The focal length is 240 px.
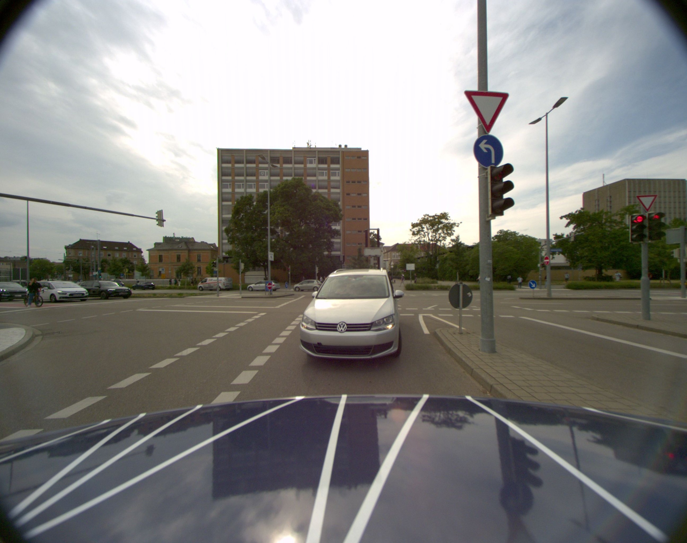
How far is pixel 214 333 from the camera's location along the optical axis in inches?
288

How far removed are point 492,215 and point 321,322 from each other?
3.25 meters

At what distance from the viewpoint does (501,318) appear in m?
8.91

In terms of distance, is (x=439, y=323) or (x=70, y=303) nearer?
(x=439, y=323)

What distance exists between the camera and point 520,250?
3627 centimetres

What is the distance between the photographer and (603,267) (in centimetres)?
4022

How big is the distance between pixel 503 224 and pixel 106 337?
34.7ft

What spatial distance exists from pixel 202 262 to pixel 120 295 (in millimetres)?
64655

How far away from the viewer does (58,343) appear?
6.78m

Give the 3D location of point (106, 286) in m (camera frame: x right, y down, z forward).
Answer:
(-21.79, 1.09, 22.10)

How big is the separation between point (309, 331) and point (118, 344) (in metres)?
5.97

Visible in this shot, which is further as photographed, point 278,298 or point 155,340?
point 278,298

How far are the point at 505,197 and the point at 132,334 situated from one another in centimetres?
1036

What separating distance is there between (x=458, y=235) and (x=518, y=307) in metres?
19.3

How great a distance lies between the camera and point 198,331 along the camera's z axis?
763 centimetres

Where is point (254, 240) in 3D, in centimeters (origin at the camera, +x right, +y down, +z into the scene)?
(-1514, -564, 4040)

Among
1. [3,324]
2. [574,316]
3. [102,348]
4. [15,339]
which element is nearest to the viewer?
[102,348]

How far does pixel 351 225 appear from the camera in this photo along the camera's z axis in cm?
6981

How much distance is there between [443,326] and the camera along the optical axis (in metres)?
7.59

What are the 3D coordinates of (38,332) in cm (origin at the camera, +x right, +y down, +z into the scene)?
(-1042, 198, 821)

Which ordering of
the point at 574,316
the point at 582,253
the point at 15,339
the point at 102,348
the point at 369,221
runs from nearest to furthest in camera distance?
1. the point at 102,348
2. the point at 15,339
3. the point at 574,316
4. the point at 582,253
5. the point at 369,221

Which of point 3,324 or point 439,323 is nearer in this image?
point 439,323

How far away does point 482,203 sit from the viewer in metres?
4.11
